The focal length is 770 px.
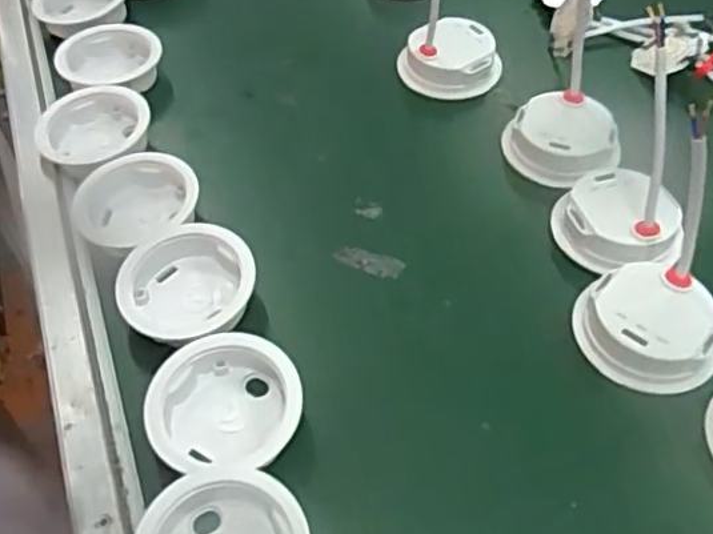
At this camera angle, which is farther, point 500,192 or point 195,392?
point 500,192

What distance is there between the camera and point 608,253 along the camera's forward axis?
423mm

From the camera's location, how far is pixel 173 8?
623 mm

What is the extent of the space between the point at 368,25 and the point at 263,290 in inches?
10.35

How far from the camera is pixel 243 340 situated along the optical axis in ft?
1.249

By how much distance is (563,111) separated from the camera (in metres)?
0.489

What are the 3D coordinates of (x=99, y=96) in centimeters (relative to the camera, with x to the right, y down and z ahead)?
(-17.3, -11.5, 50.5)

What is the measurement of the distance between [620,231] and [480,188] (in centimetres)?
10.5

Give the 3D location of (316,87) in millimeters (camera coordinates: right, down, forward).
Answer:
(-29, -128, 537)

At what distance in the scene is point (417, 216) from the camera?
48.4 cm

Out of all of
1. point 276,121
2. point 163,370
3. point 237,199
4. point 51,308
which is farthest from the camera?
point 276,121

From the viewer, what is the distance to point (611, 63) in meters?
0.564

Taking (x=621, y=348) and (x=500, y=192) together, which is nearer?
(x=621, y=348)

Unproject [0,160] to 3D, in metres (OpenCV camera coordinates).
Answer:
(-0.276, -0.083, 0.580)

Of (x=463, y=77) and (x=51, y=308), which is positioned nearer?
(x=51, y=308)

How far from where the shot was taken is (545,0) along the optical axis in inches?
23.51

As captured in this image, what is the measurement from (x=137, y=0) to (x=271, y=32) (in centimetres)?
11.9

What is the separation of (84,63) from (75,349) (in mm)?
252

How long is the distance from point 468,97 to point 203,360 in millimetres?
273

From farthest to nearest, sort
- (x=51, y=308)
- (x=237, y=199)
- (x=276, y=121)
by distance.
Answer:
(x=276, y=121), (x=237, y=199), (x=51, y=308)

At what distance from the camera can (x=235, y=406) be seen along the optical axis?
384 mm

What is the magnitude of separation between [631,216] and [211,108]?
287 mm

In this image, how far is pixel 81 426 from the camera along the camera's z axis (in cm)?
37.2
